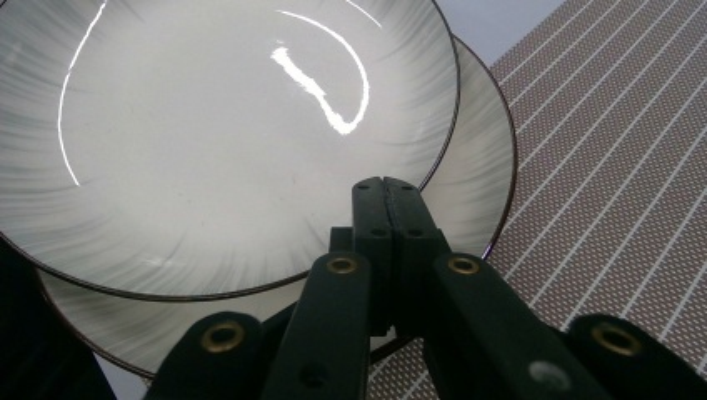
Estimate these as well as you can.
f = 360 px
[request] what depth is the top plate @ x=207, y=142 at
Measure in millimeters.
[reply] Somewhere near 179 mm.
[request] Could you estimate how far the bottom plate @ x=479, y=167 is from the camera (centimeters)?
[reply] Approximately 12.5 cm.
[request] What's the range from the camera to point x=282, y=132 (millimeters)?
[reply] The depth is 178 mm.
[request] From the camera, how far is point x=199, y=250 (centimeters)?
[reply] It's 14.3 cm away.
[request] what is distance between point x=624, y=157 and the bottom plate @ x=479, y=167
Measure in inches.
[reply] Best guess: 3.6 in.
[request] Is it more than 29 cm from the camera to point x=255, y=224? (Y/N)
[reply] N.
